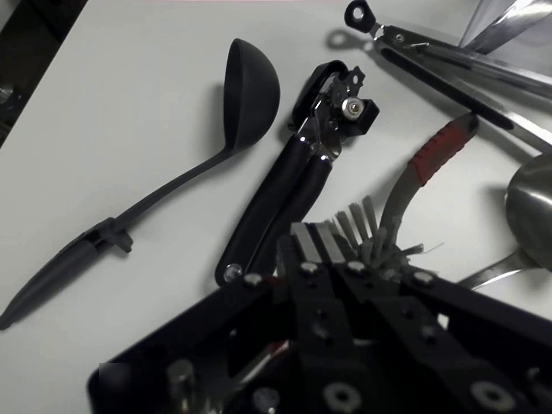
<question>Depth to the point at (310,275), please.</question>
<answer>0.122 metres</answer>
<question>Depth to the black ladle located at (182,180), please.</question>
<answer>0.319 metres</answer>
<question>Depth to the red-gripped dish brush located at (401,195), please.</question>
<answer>0.318 metres</answer>
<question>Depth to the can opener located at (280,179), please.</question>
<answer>0.305 metres</answer>
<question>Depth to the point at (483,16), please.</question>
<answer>0.361 metres</answer>
